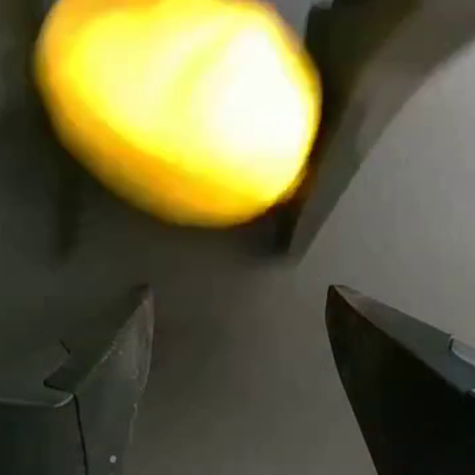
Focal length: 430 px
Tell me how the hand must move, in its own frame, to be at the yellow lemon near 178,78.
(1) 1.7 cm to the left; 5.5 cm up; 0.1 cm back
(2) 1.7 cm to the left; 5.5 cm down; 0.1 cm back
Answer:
(1)
